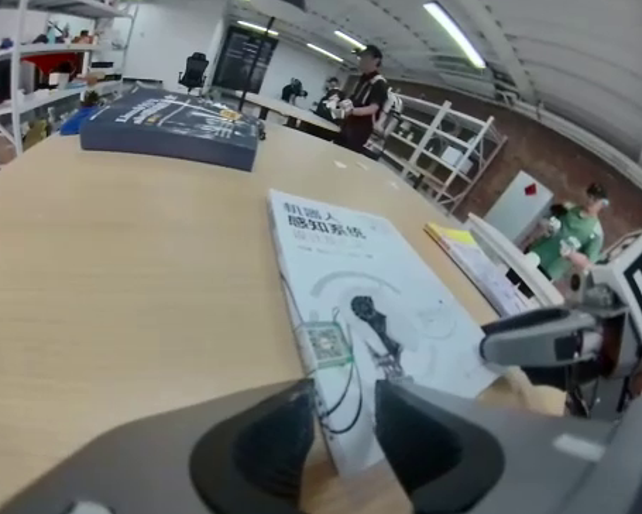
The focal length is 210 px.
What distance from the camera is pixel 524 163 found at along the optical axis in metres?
2.305

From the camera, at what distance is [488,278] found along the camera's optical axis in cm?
32.3

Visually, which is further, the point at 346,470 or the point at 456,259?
the point at 456,259

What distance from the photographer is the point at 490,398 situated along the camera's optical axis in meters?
0.140

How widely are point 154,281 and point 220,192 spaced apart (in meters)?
0.134

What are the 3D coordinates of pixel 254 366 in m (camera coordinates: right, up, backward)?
(-0.038, -0.060, -0.108)

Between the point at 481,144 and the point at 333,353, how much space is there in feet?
12.848

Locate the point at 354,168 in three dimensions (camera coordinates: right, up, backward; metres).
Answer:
(0.091, 0.249, -0.578)

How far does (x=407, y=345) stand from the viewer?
0.145 meters

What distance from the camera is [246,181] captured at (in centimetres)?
26.6

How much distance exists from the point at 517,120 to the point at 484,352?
432.7 centimetres

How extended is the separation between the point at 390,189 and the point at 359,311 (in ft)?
1.636

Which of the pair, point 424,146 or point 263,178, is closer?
point 263,178

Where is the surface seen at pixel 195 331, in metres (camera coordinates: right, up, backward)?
(-0.072, -0.041, -0.109)

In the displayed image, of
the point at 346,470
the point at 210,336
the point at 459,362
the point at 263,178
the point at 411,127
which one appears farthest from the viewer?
the point at 411,127

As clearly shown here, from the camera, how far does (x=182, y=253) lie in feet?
0.477

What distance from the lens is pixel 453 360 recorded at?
0.147 m

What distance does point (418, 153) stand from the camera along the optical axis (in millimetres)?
3462

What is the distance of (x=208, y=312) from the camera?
12.1cm

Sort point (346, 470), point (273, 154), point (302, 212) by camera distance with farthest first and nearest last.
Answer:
1. point (273, 154)
2. point (302, 212)
3. point (346, 470)

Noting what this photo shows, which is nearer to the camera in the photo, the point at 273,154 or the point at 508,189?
the point at 273,154

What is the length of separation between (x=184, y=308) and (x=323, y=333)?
0.087m

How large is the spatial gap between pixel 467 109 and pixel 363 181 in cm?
446.8
